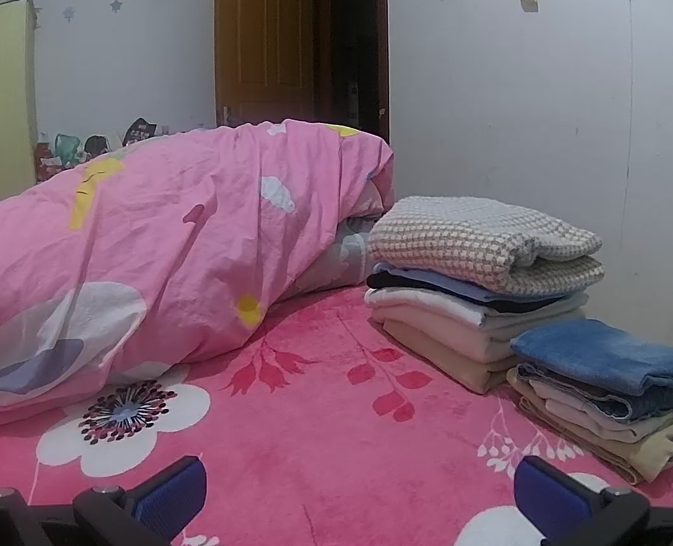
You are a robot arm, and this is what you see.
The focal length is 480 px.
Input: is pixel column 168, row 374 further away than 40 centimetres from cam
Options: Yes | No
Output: Yes
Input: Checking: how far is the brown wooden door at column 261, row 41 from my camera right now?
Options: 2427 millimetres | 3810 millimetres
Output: 2427 millimetres
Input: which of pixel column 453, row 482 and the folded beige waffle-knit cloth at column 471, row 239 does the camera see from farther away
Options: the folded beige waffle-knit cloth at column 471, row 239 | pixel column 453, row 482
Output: the folded beige waffle-knit cloth at column 471, row 239
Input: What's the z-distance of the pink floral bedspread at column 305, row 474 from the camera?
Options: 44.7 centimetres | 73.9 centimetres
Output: 44.7 centimetres
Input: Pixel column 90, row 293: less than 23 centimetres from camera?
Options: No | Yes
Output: No
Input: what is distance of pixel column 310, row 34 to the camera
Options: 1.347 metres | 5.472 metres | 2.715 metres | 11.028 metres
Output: 2.715 metres
